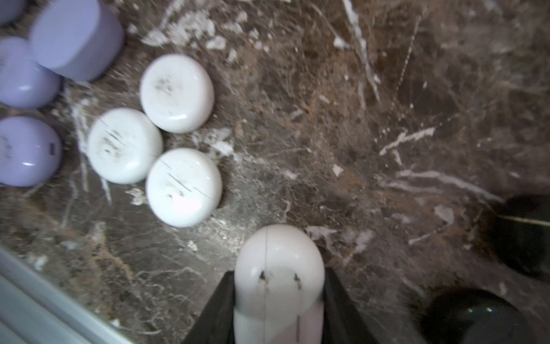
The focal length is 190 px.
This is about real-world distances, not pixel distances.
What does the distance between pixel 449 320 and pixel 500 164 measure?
0.315 ft

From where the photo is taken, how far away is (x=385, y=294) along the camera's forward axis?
12.7 centimetres

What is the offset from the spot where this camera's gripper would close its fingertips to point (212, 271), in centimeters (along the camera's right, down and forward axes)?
(-4.4, 1.6, 4.4)

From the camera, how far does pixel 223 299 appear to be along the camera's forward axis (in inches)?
2.91

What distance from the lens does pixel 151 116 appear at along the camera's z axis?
0.130 metres

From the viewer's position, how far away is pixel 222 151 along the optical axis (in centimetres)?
14.2

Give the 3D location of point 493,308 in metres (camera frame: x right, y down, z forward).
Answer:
(0.121, 0.069, 0.105)

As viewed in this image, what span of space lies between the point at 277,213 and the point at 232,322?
68mm

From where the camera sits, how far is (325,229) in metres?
0.132

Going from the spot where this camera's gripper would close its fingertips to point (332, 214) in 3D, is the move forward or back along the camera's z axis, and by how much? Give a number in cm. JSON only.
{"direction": "forward", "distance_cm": 3.7}

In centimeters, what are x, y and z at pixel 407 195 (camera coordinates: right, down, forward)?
(8.9, 1.4, 12.8)

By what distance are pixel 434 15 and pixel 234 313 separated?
20.4 centimetres

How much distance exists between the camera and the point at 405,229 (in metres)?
0.127

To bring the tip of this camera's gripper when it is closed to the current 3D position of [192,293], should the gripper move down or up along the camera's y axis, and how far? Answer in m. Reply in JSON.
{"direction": "down", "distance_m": 0.031}

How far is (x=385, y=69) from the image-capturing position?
0.132 meters

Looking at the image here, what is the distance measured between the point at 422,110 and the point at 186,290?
202mm

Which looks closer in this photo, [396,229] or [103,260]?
[396,229]

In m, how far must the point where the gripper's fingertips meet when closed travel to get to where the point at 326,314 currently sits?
0.027

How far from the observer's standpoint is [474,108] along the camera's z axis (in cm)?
12.6

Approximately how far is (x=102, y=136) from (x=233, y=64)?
0.101 metres

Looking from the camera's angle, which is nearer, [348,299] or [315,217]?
[348,299]

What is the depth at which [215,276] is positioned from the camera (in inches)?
5.46

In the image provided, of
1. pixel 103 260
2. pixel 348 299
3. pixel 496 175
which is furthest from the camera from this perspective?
pixel 103 260

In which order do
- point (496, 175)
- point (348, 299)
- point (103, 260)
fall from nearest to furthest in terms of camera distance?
point (348, 299), point (496, 175), point (103, 260)

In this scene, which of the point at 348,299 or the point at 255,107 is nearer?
the point at 348,299

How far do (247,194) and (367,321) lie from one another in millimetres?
112

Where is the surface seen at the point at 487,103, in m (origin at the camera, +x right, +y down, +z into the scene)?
(0.140, -0.042, 0.125)
